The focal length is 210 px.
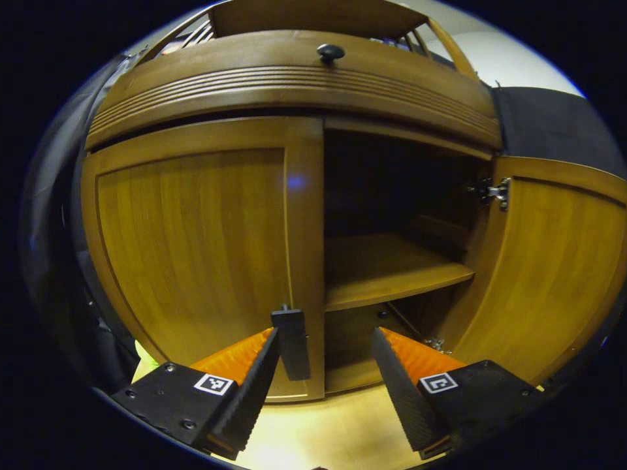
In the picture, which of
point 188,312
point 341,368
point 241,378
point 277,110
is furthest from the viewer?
point 341,368

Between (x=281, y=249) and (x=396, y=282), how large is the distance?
173 mm

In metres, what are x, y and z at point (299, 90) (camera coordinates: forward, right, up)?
(0.143, -0.015, 0.145)

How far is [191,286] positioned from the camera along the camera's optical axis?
0.650 feet

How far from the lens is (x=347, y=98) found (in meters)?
0.151

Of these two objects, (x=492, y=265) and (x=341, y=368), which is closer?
(x=492, y=265)

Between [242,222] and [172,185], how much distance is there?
85 millimetres

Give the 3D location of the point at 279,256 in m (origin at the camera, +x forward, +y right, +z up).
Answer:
(0.206, -0.034, -0.024)

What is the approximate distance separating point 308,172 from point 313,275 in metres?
0.117

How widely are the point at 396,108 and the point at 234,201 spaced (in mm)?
188

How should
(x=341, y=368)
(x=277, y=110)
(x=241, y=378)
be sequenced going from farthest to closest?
(x=341, y=368)
(x=277, y=110)
(x=241, y=378)

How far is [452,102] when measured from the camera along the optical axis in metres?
0.161

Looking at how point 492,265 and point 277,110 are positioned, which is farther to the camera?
point 492,265

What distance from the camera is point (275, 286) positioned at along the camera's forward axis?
0.710 ft

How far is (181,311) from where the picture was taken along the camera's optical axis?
0.206 m

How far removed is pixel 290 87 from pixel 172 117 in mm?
113

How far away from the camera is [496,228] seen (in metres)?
0.214

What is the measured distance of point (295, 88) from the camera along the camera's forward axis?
14.2 centimetres

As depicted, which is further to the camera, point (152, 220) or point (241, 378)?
point (152, 220)

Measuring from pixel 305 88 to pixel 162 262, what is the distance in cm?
24.4

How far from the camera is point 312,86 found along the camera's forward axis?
0.144m

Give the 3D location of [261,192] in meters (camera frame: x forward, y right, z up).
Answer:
(0.181, -0.047, 0.043)

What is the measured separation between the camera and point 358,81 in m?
0.147
